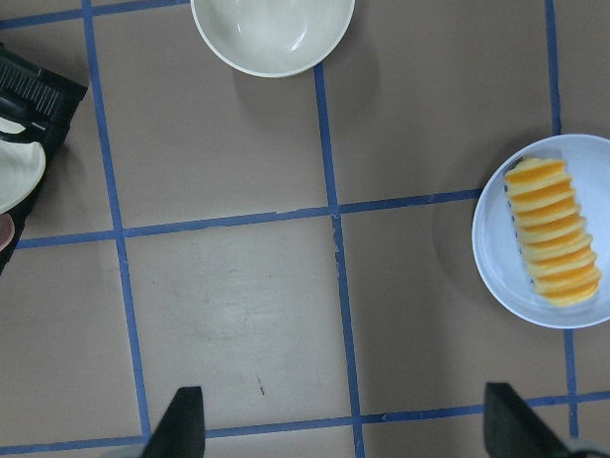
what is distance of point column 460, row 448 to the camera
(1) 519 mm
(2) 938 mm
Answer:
1
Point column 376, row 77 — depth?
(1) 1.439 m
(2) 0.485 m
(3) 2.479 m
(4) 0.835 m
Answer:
2
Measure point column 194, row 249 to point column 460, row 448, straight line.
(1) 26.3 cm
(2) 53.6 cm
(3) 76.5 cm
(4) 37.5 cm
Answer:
4
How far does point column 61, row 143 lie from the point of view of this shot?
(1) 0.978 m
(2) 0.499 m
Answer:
2
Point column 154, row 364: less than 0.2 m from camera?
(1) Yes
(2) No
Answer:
2
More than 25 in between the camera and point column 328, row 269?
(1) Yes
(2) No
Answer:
2
